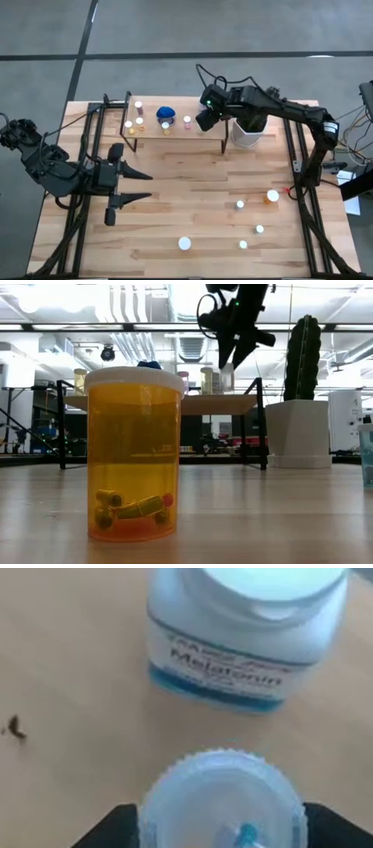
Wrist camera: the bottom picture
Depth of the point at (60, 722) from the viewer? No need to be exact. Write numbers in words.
One hundred ninety millimetres.
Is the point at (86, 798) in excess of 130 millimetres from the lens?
Yep.
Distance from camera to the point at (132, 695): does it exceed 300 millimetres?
Nope.
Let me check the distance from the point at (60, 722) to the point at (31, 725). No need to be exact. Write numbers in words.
Ten millimetres.
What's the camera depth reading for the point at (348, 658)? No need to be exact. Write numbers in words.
Two hundred three millimetres.
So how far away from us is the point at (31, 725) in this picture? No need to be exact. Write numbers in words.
One hundred eighty-nine millimetres.
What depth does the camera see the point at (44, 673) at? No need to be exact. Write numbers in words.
One hundred ninety-five millimetres.
